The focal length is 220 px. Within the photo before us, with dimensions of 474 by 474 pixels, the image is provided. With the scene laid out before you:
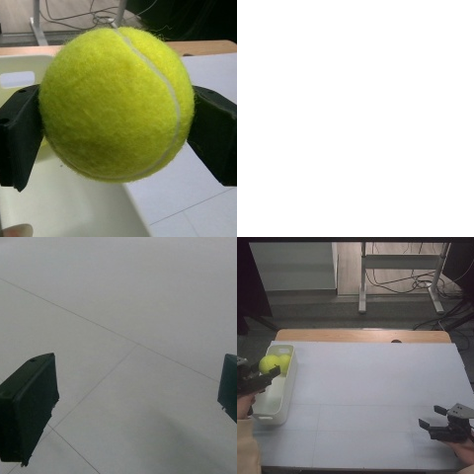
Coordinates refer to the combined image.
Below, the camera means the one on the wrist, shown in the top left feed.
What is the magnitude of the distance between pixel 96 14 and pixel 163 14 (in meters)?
0.761

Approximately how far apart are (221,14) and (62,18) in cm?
136.9

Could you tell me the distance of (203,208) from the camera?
0.271m

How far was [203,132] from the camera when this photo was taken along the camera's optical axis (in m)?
0.094

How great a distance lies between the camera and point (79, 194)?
23.5 centimetres

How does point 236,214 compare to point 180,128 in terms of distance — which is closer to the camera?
point 180,128

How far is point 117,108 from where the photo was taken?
62 millimetres

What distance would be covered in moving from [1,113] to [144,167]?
0.181 ft

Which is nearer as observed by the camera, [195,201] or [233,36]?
[195,201]

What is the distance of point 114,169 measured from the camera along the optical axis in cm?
7.2

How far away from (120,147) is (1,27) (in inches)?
78.33

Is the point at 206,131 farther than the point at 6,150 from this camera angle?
Yes

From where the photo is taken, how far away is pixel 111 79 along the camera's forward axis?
0.202ft

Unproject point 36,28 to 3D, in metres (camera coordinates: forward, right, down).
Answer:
(1.702, -0.679, -0.743)

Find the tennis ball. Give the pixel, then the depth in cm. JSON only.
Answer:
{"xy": [117, 103], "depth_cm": 6.2}

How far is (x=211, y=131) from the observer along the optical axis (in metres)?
0.089

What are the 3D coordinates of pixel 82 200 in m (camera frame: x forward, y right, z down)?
(0.231, -0.040, 0.089)

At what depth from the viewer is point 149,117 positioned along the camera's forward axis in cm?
6.3
